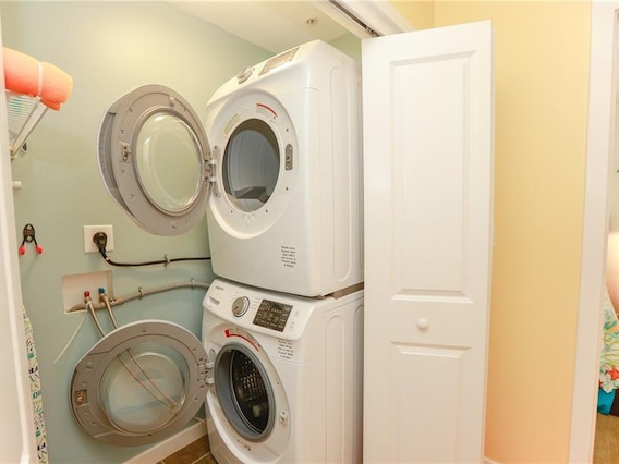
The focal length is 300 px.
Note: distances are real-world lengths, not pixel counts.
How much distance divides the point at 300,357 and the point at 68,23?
1.69 metres

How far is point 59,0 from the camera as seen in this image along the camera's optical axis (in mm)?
1217

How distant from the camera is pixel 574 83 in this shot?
123 centimetres

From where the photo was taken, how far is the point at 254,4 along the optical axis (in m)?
1.57

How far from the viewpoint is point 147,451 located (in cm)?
153

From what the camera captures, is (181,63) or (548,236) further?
(181,63)

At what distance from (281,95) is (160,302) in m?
1.22

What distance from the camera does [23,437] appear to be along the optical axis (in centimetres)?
45

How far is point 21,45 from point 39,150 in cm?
41

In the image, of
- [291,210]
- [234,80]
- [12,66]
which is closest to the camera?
[12,66]

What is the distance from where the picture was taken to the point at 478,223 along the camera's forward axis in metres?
1.11

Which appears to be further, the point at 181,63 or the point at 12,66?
the point at 181,63

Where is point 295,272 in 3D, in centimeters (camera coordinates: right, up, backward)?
(-5, -15, -114)

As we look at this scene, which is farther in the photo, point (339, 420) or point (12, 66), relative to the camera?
point (339, 420)

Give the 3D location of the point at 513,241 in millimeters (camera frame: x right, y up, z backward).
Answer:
(889, -41, -1374)

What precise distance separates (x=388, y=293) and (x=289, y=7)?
5.03 ft

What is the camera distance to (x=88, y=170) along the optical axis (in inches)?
52.1

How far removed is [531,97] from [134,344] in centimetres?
193

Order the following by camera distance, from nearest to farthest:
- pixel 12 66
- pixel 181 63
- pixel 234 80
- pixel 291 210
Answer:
pixel 12 66
pixel 291 210
pixel 234 80
pixel 181 63

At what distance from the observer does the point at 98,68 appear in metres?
1.34

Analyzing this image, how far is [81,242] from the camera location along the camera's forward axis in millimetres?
1315

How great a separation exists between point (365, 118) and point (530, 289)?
3.34ft

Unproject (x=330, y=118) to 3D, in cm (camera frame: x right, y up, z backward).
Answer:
(8, 43, -115)
